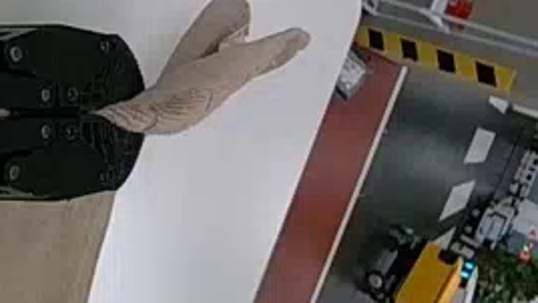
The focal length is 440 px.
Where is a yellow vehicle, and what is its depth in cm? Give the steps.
Pixel: (416, 271)
Edge pixels: (380, 259), (451, 301)
Apparent size = sqrt((451 - 380)^2 + (301 - 259)^2) = 82 px
Real size: about 79.5 cm
Depth = focal length * real size / apparent size = 440 * 79.5 / 82 = 426.6 cm
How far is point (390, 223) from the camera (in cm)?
453.0
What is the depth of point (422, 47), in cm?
214.3
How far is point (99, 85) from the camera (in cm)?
21.3
